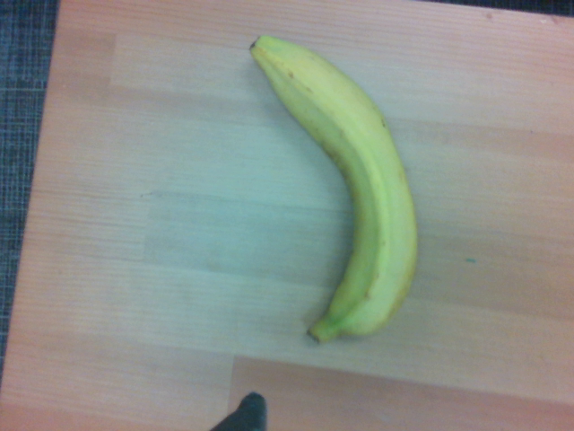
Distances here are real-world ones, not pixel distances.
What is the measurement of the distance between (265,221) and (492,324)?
0.142 meters

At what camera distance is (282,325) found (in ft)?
1.021

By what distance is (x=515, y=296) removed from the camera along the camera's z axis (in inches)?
12.26

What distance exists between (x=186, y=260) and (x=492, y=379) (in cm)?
18.6

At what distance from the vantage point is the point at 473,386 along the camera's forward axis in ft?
1.011

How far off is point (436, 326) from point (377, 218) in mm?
74

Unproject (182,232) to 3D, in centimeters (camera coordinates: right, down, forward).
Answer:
(-6.2, 1.3, 31.9)

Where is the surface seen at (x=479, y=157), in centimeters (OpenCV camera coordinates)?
(11.1, -3.1, 31.8)

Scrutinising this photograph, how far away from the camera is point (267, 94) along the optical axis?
1.064 ft

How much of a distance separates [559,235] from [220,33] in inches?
9.07

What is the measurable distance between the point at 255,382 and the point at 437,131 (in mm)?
179

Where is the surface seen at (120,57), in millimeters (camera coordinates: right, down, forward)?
(-100, -91, 328)

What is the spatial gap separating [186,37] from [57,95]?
0.084 meters

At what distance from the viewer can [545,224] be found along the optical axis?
31.4 centimetres

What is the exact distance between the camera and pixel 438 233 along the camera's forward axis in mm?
315

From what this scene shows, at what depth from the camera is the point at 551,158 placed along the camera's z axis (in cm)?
31.7

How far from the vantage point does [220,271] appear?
315 mm

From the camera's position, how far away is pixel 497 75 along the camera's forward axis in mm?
321
